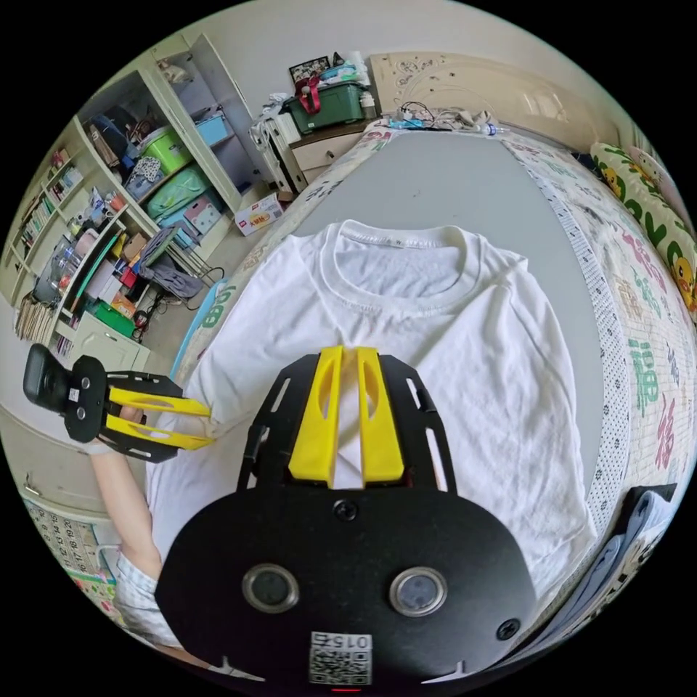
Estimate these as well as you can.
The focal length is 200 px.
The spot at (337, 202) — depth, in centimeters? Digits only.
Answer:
36.8
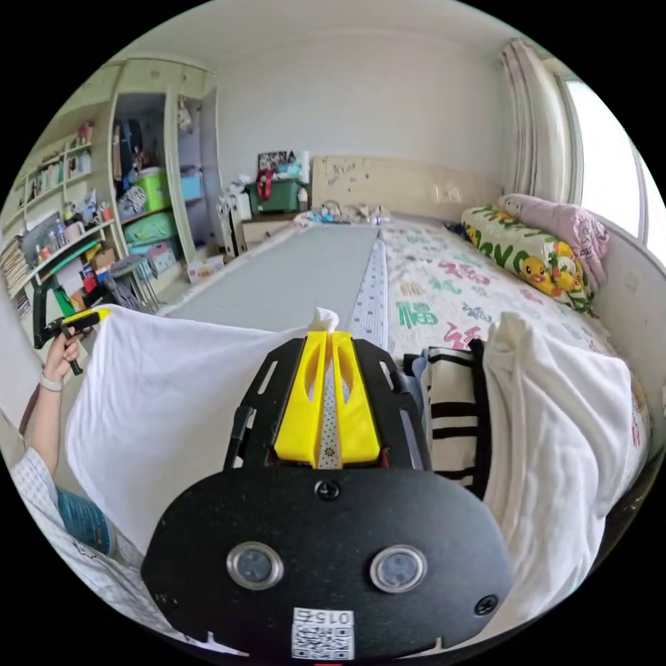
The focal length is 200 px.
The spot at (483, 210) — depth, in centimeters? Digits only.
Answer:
119.4
